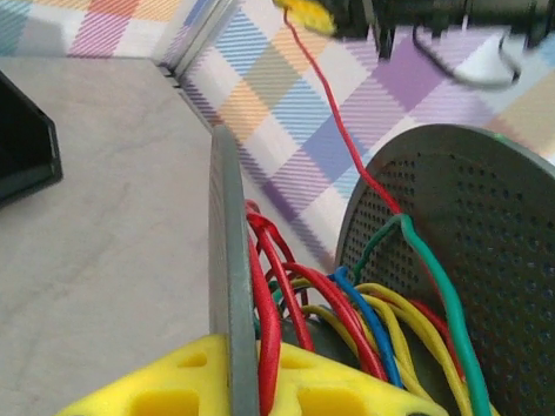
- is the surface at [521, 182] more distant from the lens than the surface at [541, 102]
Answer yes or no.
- No
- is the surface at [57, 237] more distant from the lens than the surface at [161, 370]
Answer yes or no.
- Yes
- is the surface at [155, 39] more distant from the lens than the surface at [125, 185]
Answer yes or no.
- Yes
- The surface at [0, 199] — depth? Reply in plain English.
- Looks like 42.6 centimetres.
